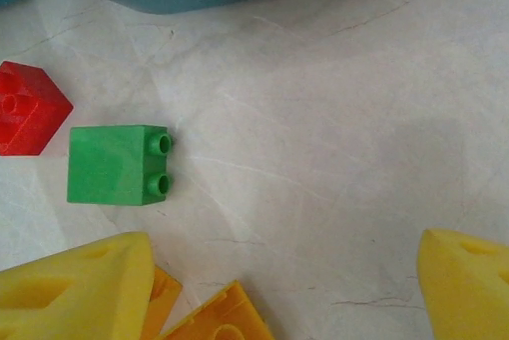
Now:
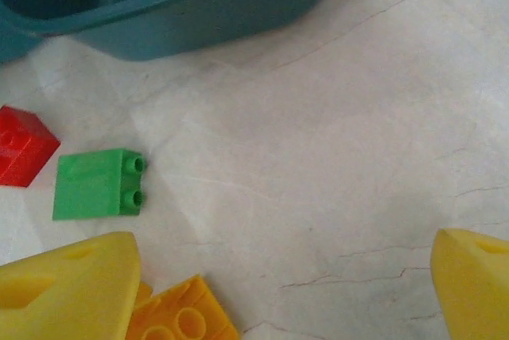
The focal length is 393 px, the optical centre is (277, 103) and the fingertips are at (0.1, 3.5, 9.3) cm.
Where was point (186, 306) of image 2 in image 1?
[223, 321]
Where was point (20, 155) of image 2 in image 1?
[27, 122]
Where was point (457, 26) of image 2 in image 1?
out of view
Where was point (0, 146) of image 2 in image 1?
[3, 111]
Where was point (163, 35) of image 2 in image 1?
out of view
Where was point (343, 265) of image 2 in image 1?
[413, 288]
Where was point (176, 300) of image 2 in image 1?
[212, 311]
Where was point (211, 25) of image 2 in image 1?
out of view
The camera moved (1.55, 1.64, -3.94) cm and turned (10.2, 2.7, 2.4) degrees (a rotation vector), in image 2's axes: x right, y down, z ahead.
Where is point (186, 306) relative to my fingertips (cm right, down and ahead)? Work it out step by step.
In image 1: (223, 321)
Lens distortion: small
Corrected for the turn = (223, 321) rotated by (-10.2, -2.7, -2.4) degrees = (208, 429)
Disparity in y = 429 - 306 = 123 px
Pixels from centre = 429 - 103 = 326 px
Depth = (focal length · move down - pixels from centre · move ahead) / disparity = (393 · 1.64 - 326 · (-3.94)) / 123 = (644.52 - (-1284.44)) / 123 = 1928.96 / 123 = 15.7 cm
Right of the camera = (x - centre x) · depth / focal length = (186 - 277) · 15.7 / 393 = -3.6 cm
Down from the camera = (y - centre y) · depth / focal length = (306 - 103) · 15.7 / 393 = 8.1 cm
Offset = (right, down, depth) - fingertips = (-3.6, 8.1, 15.7) - (0.1, 3.5, 9.3) = (-3.7, 4.6, 6.4) cm
Between the fingers? no
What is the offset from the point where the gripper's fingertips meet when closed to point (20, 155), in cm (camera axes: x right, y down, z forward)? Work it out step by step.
In image 1: (27, 122)
Lens distortion: small
Corrected for the turn = (27, 122) rotated by (-10.2, -2.7, -2.4) degrees = (-5, 207)
Disparity in y = 207 - 155 = 52 px
Pixels from centre = 207 - 103 = 104 px
Depth = (focal length · move down - pixels from centre · move ahead) / disparity = (393 · 1.64 - 104 · (-3.94)) / 52 = (644.52 - (-409.76)) / 52 = 1054.28 / 52 = 20.3 cm
Right of the camera ≈ -13.4 cm
Down from the camera ≈ 2.7 cm
Offset = (right, down, depth) - fingertips = (-13.4, 2.7, 20.3) - (0.1, 3.5, 9.3) = (-13.5, -0.8, 11.0) cm
Between the fingers? no
